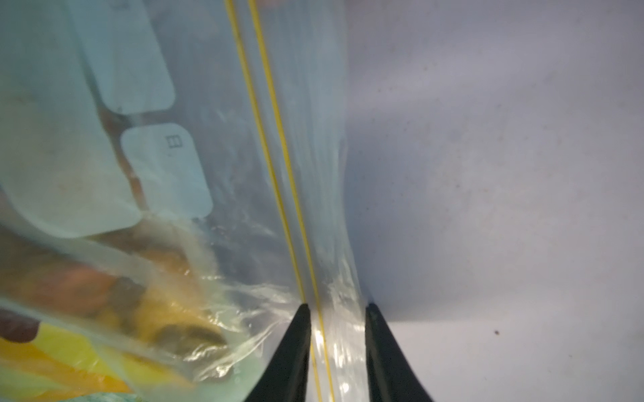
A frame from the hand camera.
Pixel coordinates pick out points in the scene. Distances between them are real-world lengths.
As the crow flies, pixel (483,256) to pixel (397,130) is 55 mm.
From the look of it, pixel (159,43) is 63 mm from the camera.
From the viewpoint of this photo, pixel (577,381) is 98 mm away.
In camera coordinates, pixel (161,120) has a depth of 71 mm.
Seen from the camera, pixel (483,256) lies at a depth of 82 mm.
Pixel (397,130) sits 68 mm from the camera.
